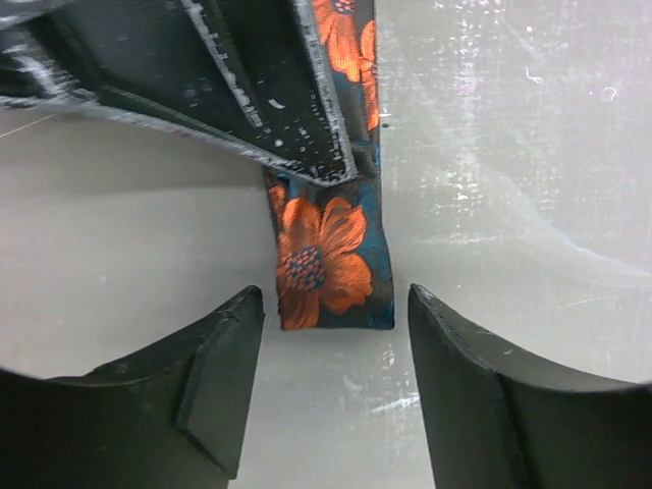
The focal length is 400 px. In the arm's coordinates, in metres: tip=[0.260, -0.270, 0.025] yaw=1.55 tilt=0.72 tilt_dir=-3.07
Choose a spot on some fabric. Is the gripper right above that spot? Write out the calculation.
Fabric: pixel (333, 269)
Where the gripper would land: (333, 296)
Error right in the picture ≈ 0.002 m
Error up in the picture ≈ 0.014 m
Picture right, in the arm's axes = (cos(yaw), sin(yaw)) = (cos(1.55), sin(1.55)) = (0.021, 1.000)
Picture up, in the arm's axes = (-sin(yaw), cos(yaw)) = (-1.000, 0.021)
Move = error right · picture right + error up · picture up = 0.002 · (0.021, 1.000) + 0.014 · (-1.000, 0.021) = (-0.014, 0.002) m
Goal = tip + move = (0.260, -0.270) + (-0.014, 0.002) = (0.246, -0.268) m
Distance to move = √((-0.014)² + 0.002²) = 0.014 m
Lined up (within 0.02 m)? 0.014 < 0.02, so yes
